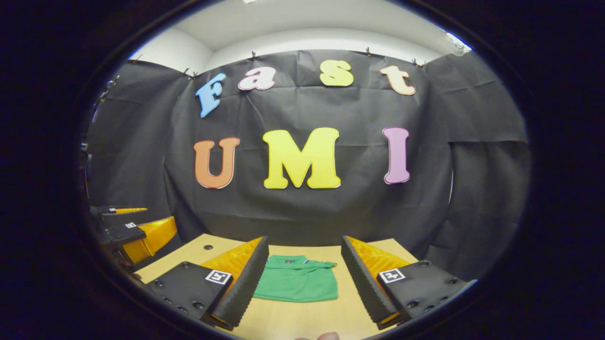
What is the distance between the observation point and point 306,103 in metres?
0.69

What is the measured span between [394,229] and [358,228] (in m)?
0.22

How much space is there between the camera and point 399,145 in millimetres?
635

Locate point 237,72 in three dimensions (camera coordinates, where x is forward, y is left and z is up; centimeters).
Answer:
(71.5, 43.6, 76.7)

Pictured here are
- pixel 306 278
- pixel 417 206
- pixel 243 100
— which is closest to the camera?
pixel 306 278

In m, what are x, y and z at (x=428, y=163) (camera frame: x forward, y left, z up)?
(0.617, -0.687, 0.067)

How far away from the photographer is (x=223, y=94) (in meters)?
0.71

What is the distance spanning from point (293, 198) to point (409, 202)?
606mm

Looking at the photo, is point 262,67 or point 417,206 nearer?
point 417,206

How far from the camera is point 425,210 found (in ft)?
2.07

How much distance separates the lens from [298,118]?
27.15 inches

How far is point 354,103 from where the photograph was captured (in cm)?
67.2

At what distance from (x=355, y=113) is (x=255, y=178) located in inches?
24.01

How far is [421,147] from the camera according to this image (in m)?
0.62

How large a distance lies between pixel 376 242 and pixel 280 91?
1.05 meters

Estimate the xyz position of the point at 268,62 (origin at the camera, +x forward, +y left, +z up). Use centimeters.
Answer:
(71.7, 23.4, 84.4)

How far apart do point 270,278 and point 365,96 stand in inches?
41.27

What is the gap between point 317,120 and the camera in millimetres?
683

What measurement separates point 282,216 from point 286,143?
39.2cm

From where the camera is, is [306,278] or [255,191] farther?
[255,191]

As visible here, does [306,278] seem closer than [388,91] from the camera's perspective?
Yes

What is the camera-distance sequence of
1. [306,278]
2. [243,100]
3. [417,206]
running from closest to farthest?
1. [306,278]
2. [417,206]
3. [243,100]

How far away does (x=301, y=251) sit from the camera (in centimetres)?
64.2
